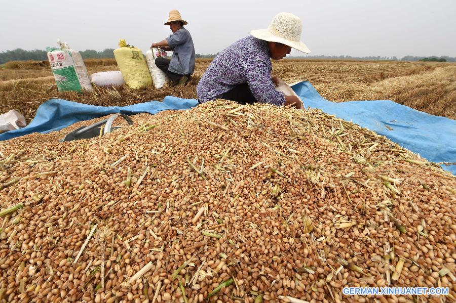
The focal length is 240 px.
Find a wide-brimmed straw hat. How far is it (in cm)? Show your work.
Pixel: (283, 31)
Opposite edges: (251, 31), (300, 35)
Size in the image = √((300 - 251)² + (35 - 31)²) = 49 px
Real size ≈ 31.6 cm
Distance = focal length · real size / size in the image = 240 · 31.6 / 49 = 154.8 cm
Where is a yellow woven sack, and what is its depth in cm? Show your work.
Pixel: (132, 66)
Opposite edges: (119, 41), (144, 87)
Size in the image = √((144 - 119)² + (87 - 41)²) = 52 px
Real size ≈ 63.6 cm
Distance = focal length · real size / size in the image = 240 · 63.6 / 52 = 293.5 cm
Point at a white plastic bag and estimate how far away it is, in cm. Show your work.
Pixel: (68, 69)
Opposite edges: (57, 40), (82, 91)
Size in the image = √((82 - 57)² + (91 - 40)²) = 57 px
Real size ≈ 61.7 cm
Distance = focal length · real size / size in the image = 240 · 61.7 / 57 = 259.8 cm
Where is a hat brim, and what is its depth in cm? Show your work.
Pixel: (279, 39)
Opposite edges: (251, 31), (310, 50)
Size in the image = √((310 - 251)² + (50 - 31)²) = 62 px
Real size ≈ 40.0 cm
Distance = focal length · real size / size in the image = 240 · 40.0 / 62 = 154.8 cm
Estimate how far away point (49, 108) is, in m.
2.180
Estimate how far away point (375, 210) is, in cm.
92.5
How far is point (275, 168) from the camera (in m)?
1.062
